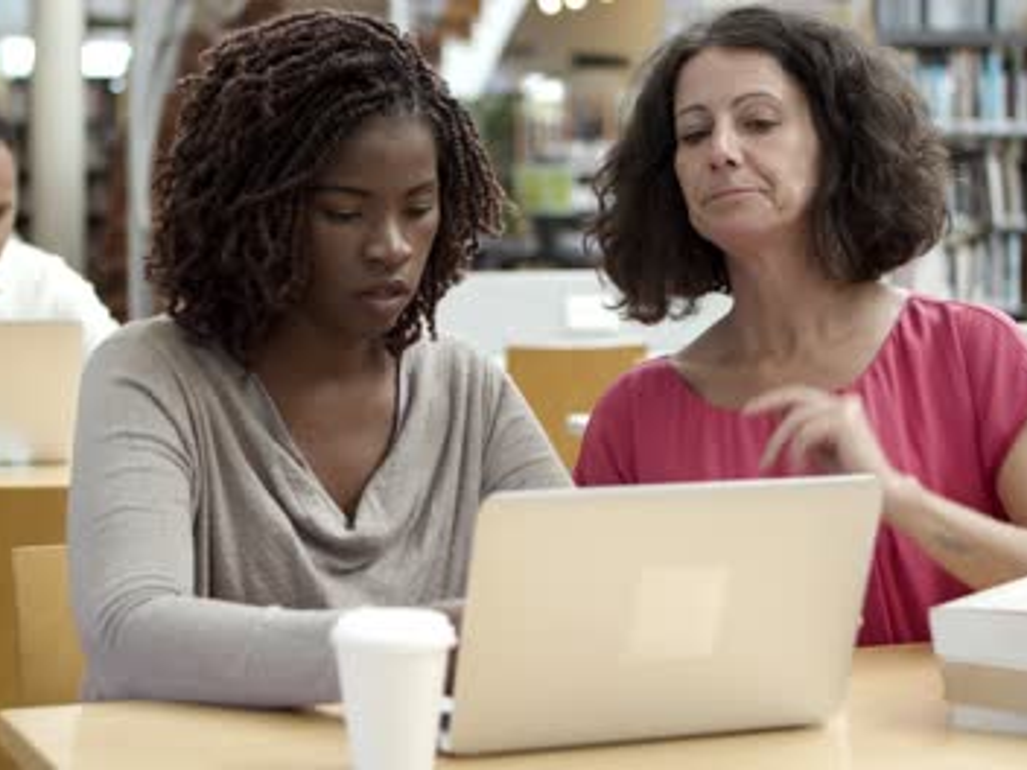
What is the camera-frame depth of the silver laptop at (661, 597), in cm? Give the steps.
Opposite edges: (462, 625), (863, 605)
Real size across the view ~ 28.2 cm
Size in the image = sqrt((863 - 462)**2 + (625 - 605)**2) = 401 px
Focal length ~ 2370 px
Distance from the camera = focal length * real size / size in the image = 2370 * 28.2 / 401 = 166.7 cm
